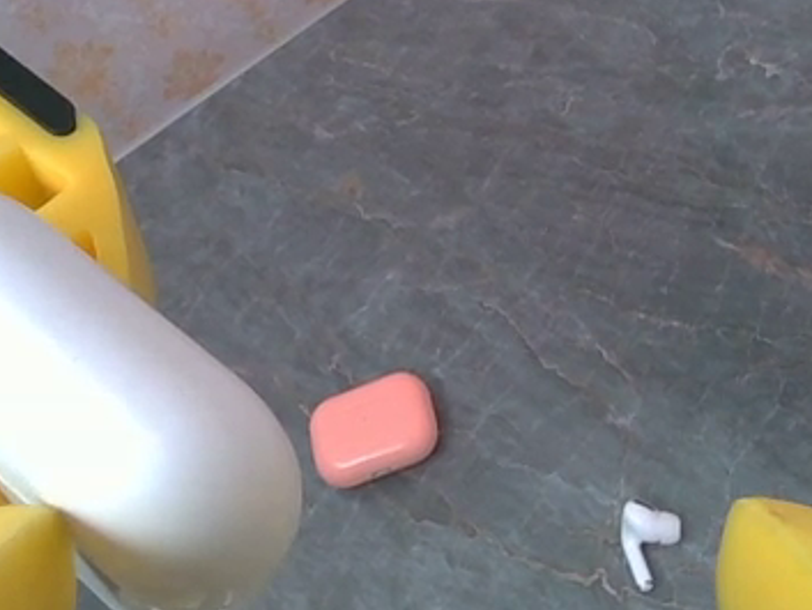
Prompt: Looking at the image, how far left or right of the fingertips is the blurry white earbud at 649,537 in centimeters?
Response: right 9.8 cm

Prompt: The lone case at 378,429, left or right of the fingertips, and how much in centimeters?
Response: left 0.7 cm

Prompt: Is the blurry white earbud at 649,537 still farther away than 10 cm along the line the tool tip is pointing? Yes or no?
Response: yes

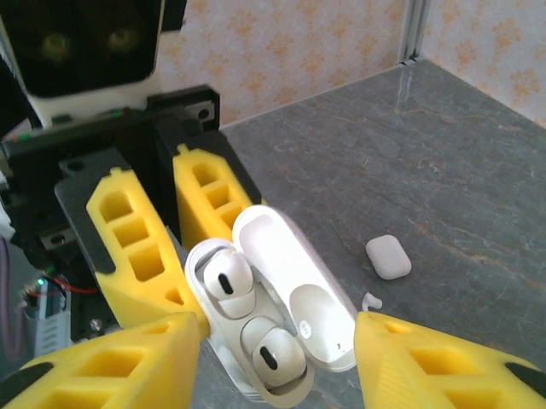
Prompt: Looking at the image, how far left or right of the fingertips is the loose white earbud at 371,301 in centimeters?
Response: right 11.3 cm

Prompt: Is the loose white earbud at 371,301 still farther away than 14 cm along the line the tool tip is pointing? Yes or no?
Response: yes

